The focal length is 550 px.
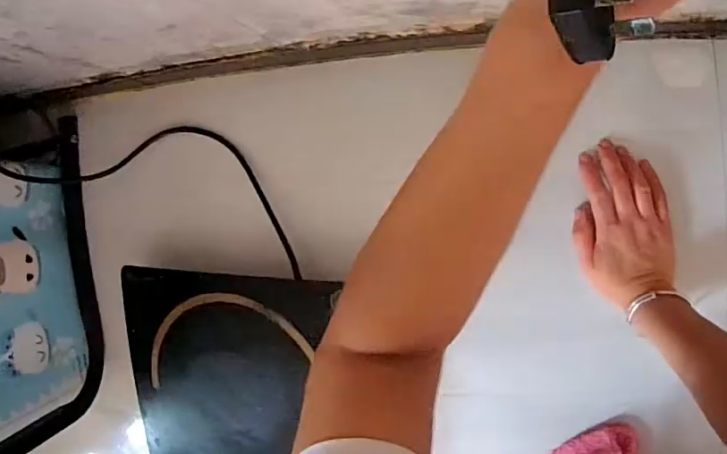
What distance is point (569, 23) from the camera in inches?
7.30

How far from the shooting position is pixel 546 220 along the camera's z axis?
26.25 inches

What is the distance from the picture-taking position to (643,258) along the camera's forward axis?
471 millimetres

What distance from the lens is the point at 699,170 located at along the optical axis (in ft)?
1.557

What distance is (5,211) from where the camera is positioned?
0.563 metres

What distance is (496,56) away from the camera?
0.254m

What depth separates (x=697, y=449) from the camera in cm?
51.8
